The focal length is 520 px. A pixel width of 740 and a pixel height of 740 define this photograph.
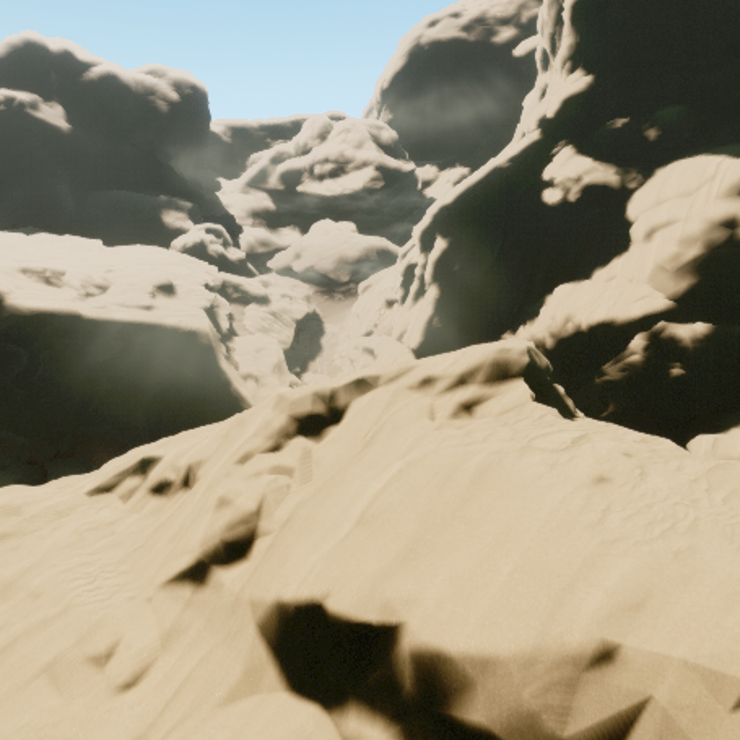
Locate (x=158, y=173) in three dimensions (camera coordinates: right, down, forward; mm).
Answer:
(-32246, -30031, 73369)

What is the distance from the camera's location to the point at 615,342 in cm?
2902

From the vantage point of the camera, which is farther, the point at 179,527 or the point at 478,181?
the point at 478,181

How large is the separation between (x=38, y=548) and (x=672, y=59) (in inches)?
1696

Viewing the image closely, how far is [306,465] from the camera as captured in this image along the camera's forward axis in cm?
1107

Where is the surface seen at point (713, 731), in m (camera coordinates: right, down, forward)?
(3.05, 3.21, 5.49)

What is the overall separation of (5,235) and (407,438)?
52.3m

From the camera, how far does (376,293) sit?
54506 mm

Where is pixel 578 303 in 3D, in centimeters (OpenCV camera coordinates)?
(1136, -390, 2995)

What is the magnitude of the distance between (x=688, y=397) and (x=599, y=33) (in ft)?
80.9

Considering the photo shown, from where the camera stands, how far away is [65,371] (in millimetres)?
34223

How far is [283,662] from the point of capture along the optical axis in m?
8.40

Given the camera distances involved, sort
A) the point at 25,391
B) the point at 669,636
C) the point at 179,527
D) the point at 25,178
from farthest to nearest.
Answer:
the point at 25,178
the point at 25,391
the point at 179,527
the point at 669,636

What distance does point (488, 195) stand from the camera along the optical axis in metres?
36.7

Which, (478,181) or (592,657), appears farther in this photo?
(478,181)

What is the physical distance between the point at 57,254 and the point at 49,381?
558 inches

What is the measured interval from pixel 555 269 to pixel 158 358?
27632 mm

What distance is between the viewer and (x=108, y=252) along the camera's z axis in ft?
160

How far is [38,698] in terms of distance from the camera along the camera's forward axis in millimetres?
8695

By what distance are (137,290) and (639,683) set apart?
40141mm

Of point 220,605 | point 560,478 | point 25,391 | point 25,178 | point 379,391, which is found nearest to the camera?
point 560,478

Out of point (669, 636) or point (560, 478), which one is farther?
point (560, 478)

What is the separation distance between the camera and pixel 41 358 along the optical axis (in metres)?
33.3
